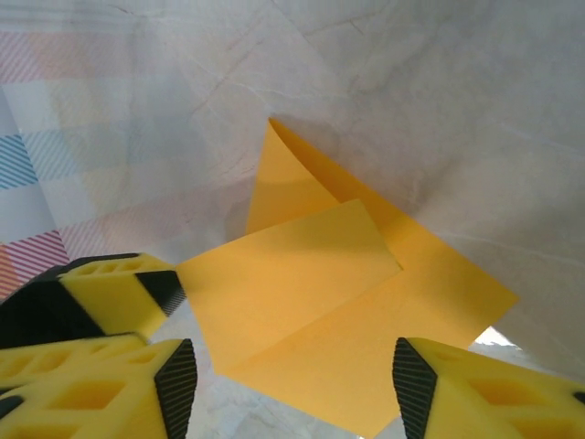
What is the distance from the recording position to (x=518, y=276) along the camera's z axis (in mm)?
84

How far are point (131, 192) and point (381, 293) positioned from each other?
0.703ft

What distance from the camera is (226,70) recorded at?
13.9 cm

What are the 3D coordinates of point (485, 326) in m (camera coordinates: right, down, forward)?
(0.052, 0.028, 0.094)

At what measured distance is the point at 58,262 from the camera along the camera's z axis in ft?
2.055

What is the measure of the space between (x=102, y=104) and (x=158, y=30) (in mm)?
110

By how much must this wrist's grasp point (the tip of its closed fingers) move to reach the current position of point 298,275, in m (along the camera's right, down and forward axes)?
(0.002, -0.016, 0.030)

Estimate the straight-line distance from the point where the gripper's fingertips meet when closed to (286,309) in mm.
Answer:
42

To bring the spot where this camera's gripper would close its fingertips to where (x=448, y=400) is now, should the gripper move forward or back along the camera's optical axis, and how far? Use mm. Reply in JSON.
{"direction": "back", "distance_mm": 30}

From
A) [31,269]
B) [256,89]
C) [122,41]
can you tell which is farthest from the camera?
[31,269]

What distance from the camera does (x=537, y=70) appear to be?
0.069m

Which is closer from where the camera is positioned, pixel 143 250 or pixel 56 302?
pixel 56 302

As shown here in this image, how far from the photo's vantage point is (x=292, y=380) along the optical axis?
16.7 cm

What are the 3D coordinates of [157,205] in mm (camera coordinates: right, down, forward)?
(-86, -10, 236)

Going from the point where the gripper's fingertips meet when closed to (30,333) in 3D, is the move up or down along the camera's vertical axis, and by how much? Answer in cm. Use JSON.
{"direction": "down", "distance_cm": 1.9}

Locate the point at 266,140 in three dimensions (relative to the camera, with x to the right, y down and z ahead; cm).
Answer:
(-0.8, -3.0, 13.4)

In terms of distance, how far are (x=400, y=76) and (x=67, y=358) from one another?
0.442ft

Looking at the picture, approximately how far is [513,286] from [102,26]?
244mm

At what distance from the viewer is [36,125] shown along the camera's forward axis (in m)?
0.456

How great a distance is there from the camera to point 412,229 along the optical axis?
0.331 feet

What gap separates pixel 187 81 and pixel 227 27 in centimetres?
3.9

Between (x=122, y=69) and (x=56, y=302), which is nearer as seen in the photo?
(x=56, y=302)

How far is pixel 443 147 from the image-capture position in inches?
3.44

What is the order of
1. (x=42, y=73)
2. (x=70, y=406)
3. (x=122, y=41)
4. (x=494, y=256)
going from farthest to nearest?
(x=42, y=73), (x=122, y=41), (x=494, y=256), (x=70, y=406)

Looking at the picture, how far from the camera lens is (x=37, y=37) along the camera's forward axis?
322 millimetres

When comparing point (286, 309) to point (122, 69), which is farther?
point (122, 69)

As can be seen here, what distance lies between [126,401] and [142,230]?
0.753ft
